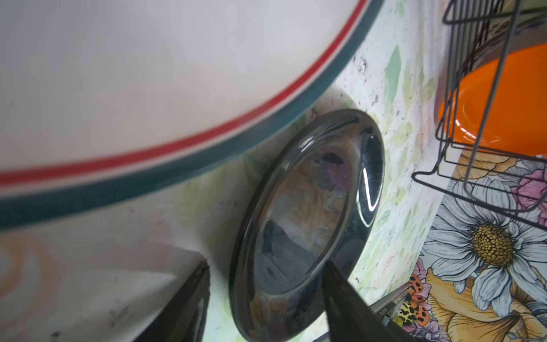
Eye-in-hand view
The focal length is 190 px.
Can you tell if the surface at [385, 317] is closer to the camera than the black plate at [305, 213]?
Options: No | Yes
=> No
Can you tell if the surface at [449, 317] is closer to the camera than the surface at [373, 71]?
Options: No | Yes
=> No
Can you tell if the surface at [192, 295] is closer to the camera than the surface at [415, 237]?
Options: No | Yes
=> Yes
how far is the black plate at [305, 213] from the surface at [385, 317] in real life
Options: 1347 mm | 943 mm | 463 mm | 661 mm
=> 463 mm
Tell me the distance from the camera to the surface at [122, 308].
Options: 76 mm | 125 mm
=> 76 mm
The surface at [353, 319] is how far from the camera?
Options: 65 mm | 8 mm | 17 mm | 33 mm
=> 65 mm
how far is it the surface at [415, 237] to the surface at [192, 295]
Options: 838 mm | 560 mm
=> 560 mm
